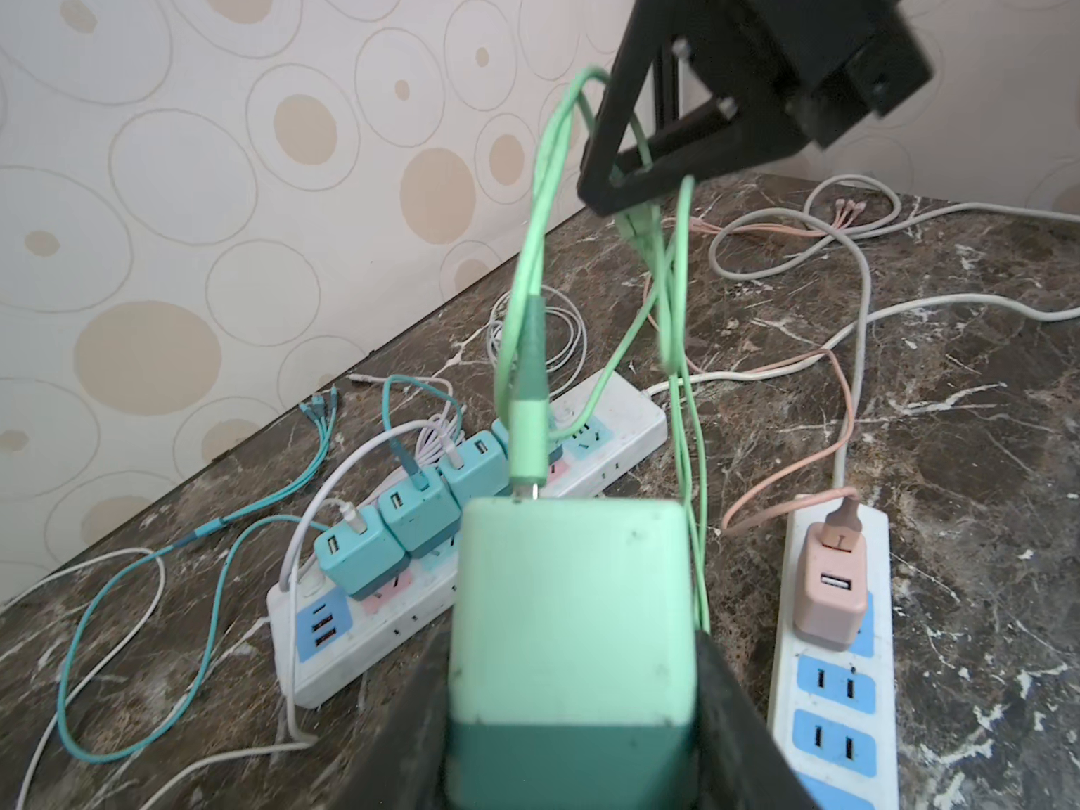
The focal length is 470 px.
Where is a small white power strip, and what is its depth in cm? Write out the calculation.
Position in the image: (830, 711)
Edges: (774, 660), (892, 655)
Size in the image = √((892 − 774)² + (660 − 655)²) = 118 px
Actual size ≈ 5.6 cm
Depth = focal length × actual size / size in the image = 470 × 5.6 / 118 = 22.3 cm
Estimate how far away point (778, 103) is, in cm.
14.0
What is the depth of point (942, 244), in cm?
48.8
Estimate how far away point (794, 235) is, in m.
0.551
